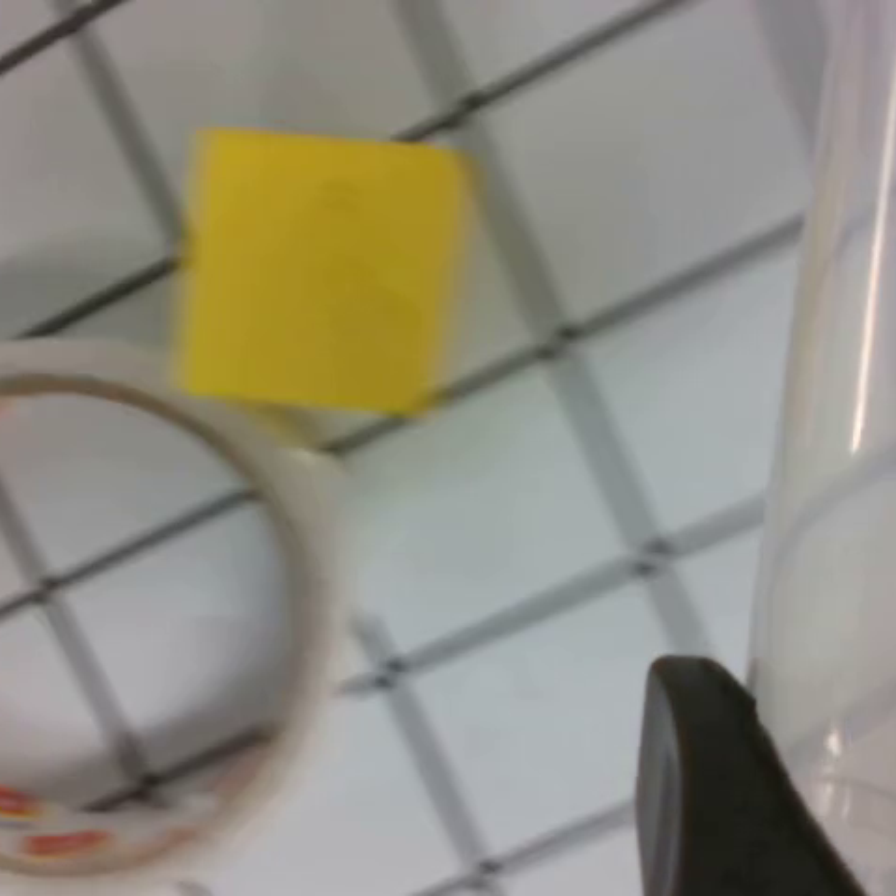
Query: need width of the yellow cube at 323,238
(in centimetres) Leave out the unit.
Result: 3.6
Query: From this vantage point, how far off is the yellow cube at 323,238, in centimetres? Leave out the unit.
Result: 15.1
